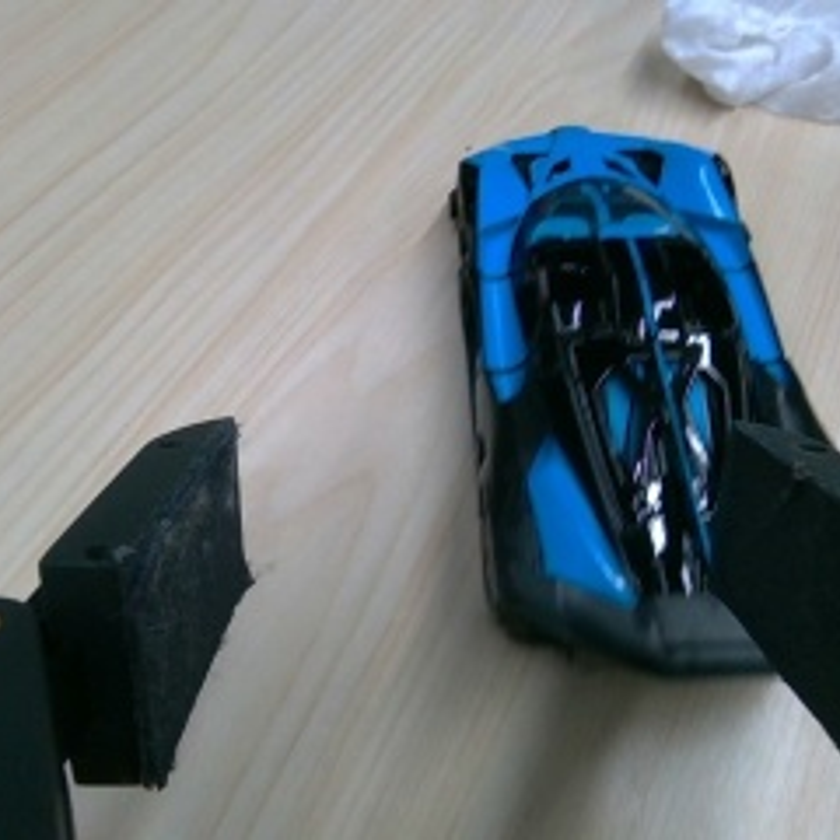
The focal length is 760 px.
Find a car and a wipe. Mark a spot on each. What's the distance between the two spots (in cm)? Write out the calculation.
Car: pixel (628, 358), depth ≈ 14.5 cm
Wipe: pixel (806, 57), depth ≈ 22.3 cm
Gap in the image plane ≈ 12.2 cm
Depth gap = 22.3 − 14.5 = 7.8 cm
Straight-line distance = √(gap in the image plane² + depth gap²) = √(12.2² + 7.8²) = 14.5 cm
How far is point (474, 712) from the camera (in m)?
0.14
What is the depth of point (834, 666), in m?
0.07
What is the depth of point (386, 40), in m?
0.26
